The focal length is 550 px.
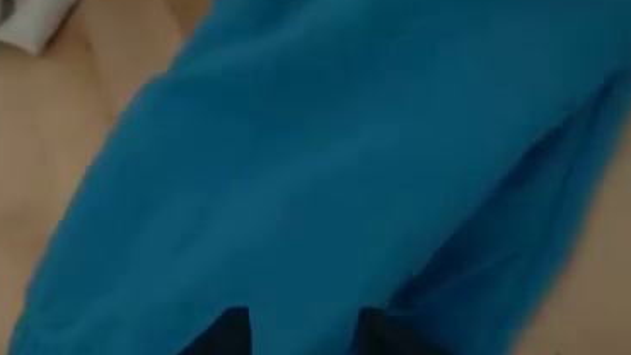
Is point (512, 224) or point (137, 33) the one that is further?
point (137, 33)

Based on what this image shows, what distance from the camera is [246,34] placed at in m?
0.20

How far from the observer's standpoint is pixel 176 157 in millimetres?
189

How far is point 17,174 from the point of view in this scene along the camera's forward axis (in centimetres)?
27.7

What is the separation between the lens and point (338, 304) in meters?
0.15

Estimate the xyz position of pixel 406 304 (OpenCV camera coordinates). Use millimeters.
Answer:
(25, 35, 153)

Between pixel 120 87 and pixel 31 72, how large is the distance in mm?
78

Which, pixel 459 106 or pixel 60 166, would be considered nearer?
pixel 459 106

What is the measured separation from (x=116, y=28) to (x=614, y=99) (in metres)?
0.22

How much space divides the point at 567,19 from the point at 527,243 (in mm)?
60

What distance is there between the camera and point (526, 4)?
163 millimetres

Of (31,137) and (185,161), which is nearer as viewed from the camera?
(185,161)

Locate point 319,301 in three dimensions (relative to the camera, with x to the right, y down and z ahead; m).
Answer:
(0.001, 0.033, 0.148)

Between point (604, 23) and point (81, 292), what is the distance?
177mm

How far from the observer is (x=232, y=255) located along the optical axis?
6.49 inches

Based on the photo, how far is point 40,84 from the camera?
0.29 metres

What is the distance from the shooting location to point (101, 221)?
0.625 feet

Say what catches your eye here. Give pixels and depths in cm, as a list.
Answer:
- cloth [301,261]: 15.5 cm
